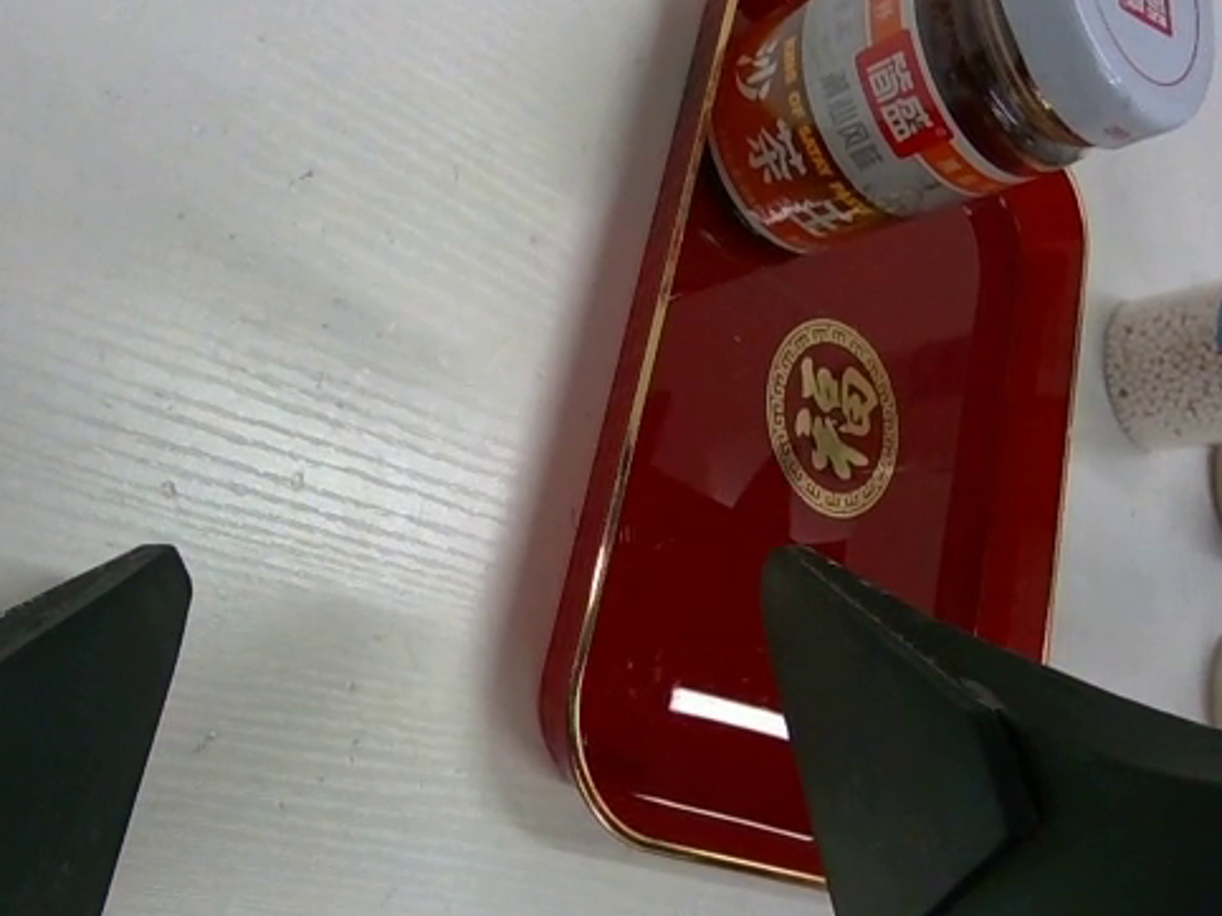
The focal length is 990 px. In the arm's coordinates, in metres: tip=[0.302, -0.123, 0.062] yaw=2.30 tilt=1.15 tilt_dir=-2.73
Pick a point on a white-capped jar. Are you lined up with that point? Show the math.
White-capped jar: at (1028, 29)
Where the gripper would land if it went straight down: (327, 582)
Gap right in the picture ≈ 0.096 m
Gap up in the picture ≈ 0.100 m
Picture right, in the arm's axes = (cos(yaw), sin(yaw)) = (cos(2.30), sin(2.30)) = (-0.666, 0.746)
Picture up, in the arm's axes = (-sin(yaw), cos(yaw)) = (-0.746, -0.666)
Move = gap right · picture right + gap up · picture up = 0.096 · (-0.666, 0.746) + 0.100 · (-0.746, -0.666) = (-0.139, 0.005) m
Target = tip + move = (0.302, -0.123) + (-0.139, 0.005) = (0.163, -0.118) m
Distance to move = √((-0.139)² + 0.005²) = 0.139 m
Lined up (within 0.02 m)? 0.139 ≥ 0.02, so no
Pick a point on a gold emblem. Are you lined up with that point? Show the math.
Gold emblem: at (831, 396)
Where the gripper would land if it went straight down: (327, 582)
Gap right in the picture ≈ 0.148 m
Gap up in the picture ≈ 0.054 m
Picture right, in the arm's axes = (cos(yaw), sin(yaw)) = (cos(2.30), sin(2.30)) = (-0.666, 0.746)
Picture up, in the arm's axes = (-sin(yaw), cos(yaw)) = (-0.746, -0.666)
Move = gap right · picture right + gap up · picture up = 0.148 · (-0.666, 0.746) + 0.054 · (-0.746, -0.666) = (-0.139, 0.074) m
Target = tip + move = (0.302, -0.123) + (-0.139, 0.074) = (0.163, -0.049) m
Distance to move = √((-0.139)² + 0.074²) = 0.157 m
Lined up (within 0.02 m)? 0.157 ≥ 0.02, so no
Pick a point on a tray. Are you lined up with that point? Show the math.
Tray: at (950, 312)
Where the gripper would land if it went straight down: (327, 582)
Gap right in the picture ≈ 0.206 m
Gap up in the picture ≈ 0.088 m
Picture right, in the arm's axes = (cos(yaw), sin(yaw)) = (cos(2.30), sin(2.30)) = (-0.666, 0.746)
Picture up, in the arm's axes = (-sin(yaw), cos(yaw)) = (-0.746, -0.666)
Move = gap right · picture right + gap up · picture up = 0.206 · (-0.666, 0.746) + 0.088 · (-0.746, -0.666) = (-0.203, 0.095) m
Target = tip + move = (0.302, -0.123) + (-0.203, 0.095) = (0.099, -0.028) m
Distance to move = √((-0.203)² + 0.095²) = 0.224 m
Lined up (within 0.02 m)? 0.224 ≥ 0.02, so no
